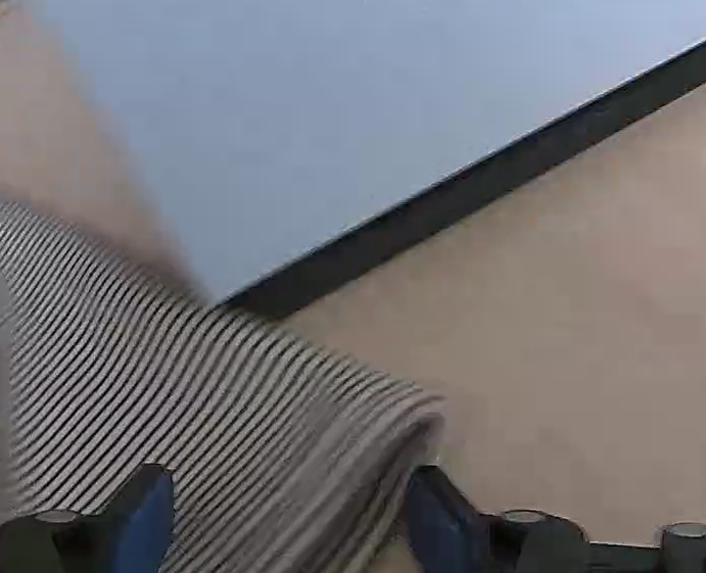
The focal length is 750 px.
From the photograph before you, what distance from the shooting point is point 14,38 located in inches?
15.77

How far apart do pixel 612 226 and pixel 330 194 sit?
78 mm

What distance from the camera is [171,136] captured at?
17.3 cm

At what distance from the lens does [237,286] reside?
7.87 inches

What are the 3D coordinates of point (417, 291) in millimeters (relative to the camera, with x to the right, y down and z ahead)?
(17, 1, 206)

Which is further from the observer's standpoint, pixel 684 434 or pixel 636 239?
pixel 636 239

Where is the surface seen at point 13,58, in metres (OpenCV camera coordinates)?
(-0.185, -0.128, 0.380)

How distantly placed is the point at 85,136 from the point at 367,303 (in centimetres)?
16.5

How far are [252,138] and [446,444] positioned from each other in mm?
87

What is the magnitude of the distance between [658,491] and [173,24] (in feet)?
0.480

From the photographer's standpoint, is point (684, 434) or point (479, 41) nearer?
point (684, 434)

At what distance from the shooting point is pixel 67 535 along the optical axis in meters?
0.091

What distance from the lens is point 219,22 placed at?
16.4 cm

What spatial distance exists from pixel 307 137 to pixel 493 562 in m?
0.127

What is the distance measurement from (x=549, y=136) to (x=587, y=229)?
0.036 meters

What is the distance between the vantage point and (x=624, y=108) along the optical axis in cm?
22.6

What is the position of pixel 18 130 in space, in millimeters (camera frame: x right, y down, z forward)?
(-153, -74, 324)

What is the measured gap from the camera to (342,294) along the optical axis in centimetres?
21.2

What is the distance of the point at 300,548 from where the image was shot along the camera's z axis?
141 mm

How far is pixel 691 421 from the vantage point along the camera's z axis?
0.523ft
